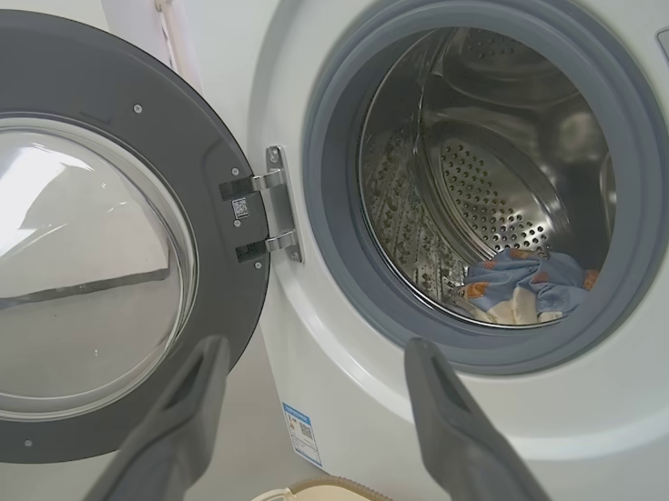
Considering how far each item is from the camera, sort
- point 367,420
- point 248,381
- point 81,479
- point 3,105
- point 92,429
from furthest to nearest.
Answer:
point 248,381 → point 81,479 → point 367,420 → point 92,429 → point 3,105

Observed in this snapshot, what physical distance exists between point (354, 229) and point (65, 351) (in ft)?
1.110

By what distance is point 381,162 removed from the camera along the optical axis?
67.9 centimetres

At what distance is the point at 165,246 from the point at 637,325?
1.348 feet

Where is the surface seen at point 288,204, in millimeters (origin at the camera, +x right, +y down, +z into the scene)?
(-54, -54, 520)

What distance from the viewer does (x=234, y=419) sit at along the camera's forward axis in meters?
0.855

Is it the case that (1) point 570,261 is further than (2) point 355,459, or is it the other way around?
(2) point 355,459

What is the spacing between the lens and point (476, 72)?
63.6 centimetres

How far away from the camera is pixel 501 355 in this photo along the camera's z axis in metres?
0.409

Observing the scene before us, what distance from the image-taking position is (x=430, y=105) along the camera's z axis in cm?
68.1

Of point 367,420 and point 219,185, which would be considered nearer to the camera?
point 219,185

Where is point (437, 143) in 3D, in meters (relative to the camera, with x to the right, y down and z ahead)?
(0.156, -0.163, 0.703)

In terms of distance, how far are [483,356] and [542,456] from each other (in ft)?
0.323

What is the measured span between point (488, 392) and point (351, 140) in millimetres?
295

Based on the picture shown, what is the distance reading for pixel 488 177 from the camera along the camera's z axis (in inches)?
26.78

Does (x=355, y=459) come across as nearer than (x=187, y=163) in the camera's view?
No

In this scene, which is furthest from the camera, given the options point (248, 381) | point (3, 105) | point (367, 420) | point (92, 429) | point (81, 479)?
point (248, 381)

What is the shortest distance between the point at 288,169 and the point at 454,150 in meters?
0.307

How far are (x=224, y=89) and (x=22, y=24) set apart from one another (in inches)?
7.77

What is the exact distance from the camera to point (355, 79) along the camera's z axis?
41.5cm

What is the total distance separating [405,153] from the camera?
0.706 metres

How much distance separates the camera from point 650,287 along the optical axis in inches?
12.27

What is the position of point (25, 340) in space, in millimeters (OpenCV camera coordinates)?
(-299, 87, 402)
